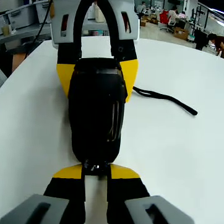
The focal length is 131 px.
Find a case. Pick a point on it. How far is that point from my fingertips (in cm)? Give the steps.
Where the fingertips would meet: at (102, 163), depth ~ 12.5 cm
Case: at (96, 108), depth ~ 9.1 cm
Ahead = object depth - fingertip depth = 9.1 - 12.5 = -3.4 cm
Right of the fingertips ~ -0.5 cm
Down from the fingertips ~ -5.8 cm
Straight-line distance = sqrt(ahead**2 + right**2 + down**2) = sqrt((-3.4)**2 + (-0.5)**2 + (-5.8)**2) = 6.7 cm
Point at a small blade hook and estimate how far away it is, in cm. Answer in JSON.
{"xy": [96, 167], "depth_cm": 10.6}
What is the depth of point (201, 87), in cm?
22.8
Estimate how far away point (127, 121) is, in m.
0.167
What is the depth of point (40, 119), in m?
0.169
